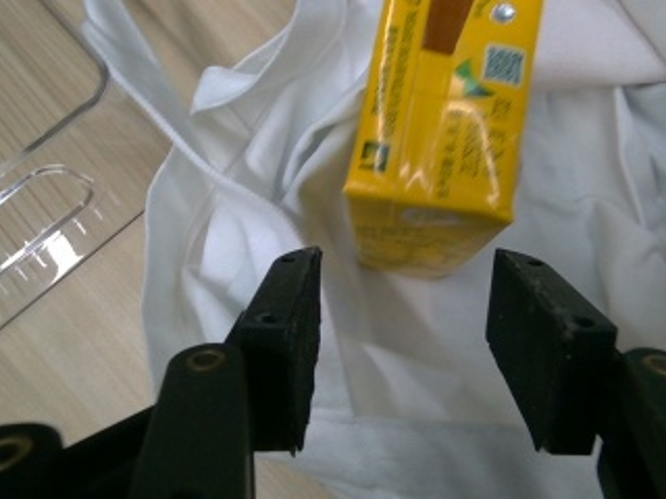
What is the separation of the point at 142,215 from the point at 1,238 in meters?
0.070

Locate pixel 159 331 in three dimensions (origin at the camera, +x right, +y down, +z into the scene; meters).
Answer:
(-0.061, 0.029, 0.163)

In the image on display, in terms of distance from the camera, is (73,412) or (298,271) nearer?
(298,271)

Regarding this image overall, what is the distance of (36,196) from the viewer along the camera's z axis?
0.754 ft

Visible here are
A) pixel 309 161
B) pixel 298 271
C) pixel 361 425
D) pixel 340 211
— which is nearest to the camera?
pixel 298 271

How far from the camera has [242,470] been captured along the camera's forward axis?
4.9 cm

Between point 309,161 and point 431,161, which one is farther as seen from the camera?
point 309,161

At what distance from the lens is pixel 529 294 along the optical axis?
0.081m

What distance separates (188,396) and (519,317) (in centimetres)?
6.1

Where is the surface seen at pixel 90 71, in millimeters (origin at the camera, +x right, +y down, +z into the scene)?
(-125, -92, 241)

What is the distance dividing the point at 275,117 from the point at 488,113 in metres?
0.109

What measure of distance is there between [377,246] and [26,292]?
0.572 feet

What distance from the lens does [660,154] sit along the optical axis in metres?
0.192

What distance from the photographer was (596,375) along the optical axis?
0.221ft

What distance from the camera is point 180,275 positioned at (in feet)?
0.615

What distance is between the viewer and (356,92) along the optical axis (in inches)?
7.07

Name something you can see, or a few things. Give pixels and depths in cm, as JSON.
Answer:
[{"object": "carton", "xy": [446, 115], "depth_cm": 10.5}, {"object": "bin", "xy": [5, 196], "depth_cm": 23.1}]

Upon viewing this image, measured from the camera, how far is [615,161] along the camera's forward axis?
0.193 metres
